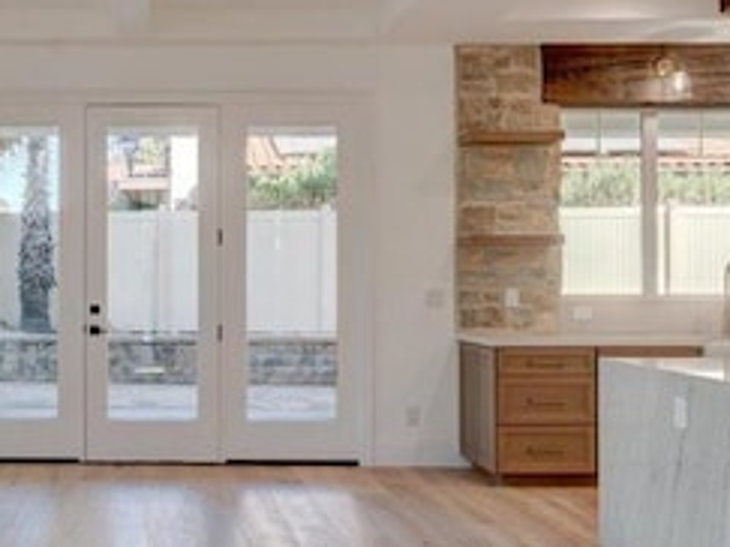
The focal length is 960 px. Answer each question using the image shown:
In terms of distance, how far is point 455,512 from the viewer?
17.8 feet

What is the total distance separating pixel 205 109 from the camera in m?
6.32

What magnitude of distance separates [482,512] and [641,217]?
8.52 ft

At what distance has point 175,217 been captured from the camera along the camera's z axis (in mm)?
6285

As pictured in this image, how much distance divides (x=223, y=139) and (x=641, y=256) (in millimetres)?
2906

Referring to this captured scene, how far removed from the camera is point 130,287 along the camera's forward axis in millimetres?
6221

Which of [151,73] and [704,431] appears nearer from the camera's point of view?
[704,431]

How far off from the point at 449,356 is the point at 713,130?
2.37m

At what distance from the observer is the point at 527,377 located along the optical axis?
6196 mm

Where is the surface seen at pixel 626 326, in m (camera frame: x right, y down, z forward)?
(1.65, 0.34, 7.00)

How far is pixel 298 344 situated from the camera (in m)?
6.49

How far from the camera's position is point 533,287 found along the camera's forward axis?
6.79m

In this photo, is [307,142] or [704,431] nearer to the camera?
[704,431]

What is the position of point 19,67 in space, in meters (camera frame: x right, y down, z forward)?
(-2.29, -1.38, 6.04)

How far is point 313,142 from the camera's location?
6556mm

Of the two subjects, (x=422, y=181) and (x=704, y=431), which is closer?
(x=704, y=431)

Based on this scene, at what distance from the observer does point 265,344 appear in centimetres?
644

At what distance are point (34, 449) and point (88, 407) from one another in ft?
1.51

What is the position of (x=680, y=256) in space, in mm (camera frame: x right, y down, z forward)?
(2008, -122, 7097)

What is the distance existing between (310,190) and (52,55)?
1.96 meters

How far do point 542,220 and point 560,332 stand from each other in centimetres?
75
